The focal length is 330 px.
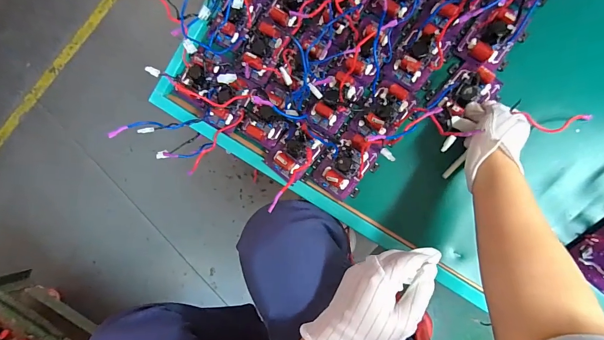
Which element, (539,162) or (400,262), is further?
(539,162)

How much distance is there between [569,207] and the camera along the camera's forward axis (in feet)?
1.559

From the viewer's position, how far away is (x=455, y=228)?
1.619 ft

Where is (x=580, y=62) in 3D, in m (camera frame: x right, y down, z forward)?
(0.416, -0.161, 0.490)

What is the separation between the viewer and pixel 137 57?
1117mm

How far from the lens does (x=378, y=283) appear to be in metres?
0.312

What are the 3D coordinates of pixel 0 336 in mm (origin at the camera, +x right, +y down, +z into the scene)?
(-789, 437, 859)

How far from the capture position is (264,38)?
1.788ft

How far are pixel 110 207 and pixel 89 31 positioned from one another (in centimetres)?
62.7

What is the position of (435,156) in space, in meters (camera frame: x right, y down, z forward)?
(0.201, -0.020, 0.495)

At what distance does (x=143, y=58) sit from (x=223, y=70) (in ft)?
2.412

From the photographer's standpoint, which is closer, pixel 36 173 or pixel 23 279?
pixel 23 279

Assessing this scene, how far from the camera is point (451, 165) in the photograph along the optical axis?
18.77 inches

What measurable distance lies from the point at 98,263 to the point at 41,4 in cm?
100.5

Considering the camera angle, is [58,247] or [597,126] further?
[58,247]

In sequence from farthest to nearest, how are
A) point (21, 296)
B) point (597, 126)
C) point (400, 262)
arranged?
point (21, 296) > point (597, 126) > point (400, 262)

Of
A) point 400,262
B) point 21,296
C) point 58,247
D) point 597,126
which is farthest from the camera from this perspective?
point 58,247

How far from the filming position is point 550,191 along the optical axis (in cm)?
48.1

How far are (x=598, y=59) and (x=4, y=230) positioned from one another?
5.542 ft

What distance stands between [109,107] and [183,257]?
22.55 inches

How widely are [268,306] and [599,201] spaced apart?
1.597 feet

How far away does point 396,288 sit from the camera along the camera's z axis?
321mm

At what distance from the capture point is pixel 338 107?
522mm
